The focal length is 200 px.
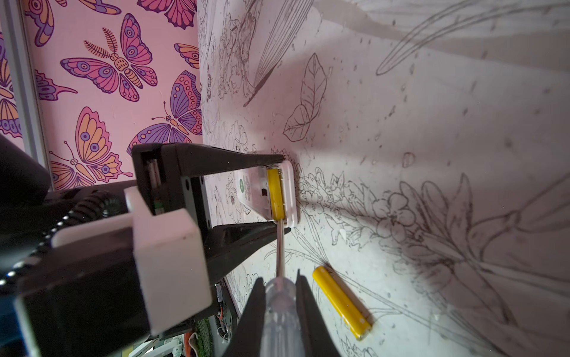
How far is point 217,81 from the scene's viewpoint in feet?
1.321

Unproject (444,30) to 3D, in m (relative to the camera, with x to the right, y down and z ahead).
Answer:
(0.061, -0.050, 0.075)

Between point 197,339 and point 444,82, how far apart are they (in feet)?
3.130

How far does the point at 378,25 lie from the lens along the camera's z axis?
0.097 m

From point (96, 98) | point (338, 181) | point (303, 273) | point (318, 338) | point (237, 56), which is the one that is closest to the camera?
point (318, 338)

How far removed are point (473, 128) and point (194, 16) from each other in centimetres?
77.8

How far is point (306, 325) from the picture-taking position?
0.061 meters

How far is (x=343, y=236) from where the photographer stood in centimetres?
12.6

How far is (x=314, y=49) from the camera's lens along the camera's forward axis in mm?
139

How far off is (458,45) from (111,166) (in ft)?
2.460

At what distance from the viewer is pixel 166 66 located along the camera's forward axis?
0.605 m

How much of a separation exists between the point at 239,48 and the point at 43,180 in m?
0.238

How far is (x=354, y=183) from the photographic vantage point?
11.6 cm

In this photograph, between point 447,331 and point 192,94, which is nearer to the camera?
point 447,331

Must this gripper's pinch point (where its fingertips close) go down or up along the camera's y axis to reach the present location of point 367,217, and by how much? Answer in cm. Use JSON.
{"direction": "up", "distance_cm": 2.8}

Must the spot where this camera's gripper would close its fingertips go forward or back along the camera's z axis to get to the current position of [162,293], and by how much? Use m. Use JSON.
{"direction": "back", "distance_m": 0.029}

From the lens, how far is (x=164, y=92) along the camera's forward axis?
0.612 metres

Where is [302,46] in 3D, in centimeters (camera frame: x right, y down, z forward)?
(1.7, -8.9, 15.1)

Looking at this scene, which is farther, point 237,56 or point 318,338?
point 237,56

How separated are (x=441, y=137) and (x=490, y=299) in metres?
0.055

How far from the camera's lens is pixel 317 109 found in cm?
14.1

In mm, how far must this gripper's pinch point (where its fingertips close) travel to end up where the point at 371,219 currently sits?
59

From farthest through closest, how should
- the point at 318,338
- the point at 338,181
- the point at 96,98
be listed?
the point at 96,98, the point at 338,181, the point at 318,338

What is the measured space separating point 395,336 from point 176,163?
153 mm

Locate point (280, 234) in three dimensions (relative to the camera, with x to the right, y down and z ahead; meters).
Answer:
(0.000, 0.042, 0.147)

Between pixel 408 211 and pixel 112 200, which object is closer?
pixel 408 211

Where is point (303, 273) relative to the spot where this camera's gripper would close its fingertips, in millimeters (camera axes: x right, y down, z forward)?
(21, 28, 75)
